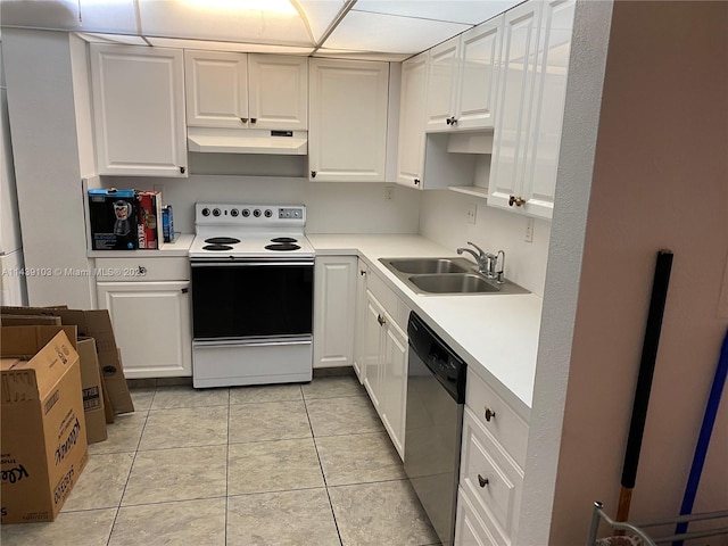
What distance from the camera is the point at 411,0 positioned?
82.9 inches

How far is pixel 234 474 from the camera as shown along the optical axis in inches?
99.9

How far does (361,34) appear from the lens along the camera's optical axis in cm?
268

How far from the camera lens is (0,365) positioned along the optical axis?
7.77 feet

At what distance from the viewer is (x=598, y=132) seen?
0.97m

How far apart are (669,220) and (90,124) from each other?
3.11 m

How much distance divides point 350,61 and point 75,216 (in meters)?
1.87

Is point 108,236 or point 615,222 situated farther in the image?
point 108,236

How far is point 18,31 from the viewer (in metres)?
2.76

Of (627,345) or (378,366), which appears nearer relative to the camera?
(627,345)

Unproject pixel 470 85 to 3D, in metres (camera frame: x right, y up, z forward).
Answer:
(0.48, 0.84, 2.43)

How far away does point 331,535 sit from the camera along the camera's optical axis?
2164 mm

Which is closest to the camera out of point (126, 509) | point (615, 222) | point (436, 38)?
point (615, 222)

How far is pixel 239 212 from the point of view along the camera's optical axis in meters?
3.68

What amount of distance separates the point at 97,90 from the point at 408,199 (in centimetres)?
213

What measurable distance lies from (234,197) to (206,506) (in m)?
2.09

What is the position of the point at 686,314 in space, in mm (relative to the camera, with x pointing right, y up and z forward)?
(653, -84, 1091)

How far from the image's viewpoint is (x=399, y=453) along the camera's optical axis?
99.7 inches

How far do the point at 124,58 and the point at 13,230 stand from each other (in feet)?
3.76

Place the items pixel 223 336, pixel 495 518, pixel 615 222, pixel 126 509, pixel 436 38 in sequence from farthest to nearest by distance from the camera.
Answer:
pixel 223 336
pixel 436 38
pixel 126 509
pixel 495 518
pixel 615 222

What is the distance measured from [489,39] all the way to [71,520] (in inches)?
104

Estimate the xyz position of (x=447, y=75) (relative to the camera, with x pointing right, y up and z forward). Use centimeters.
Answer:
(42, 99, 271)

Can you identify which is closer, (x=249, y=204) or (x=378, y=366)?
(x=378, y=366)
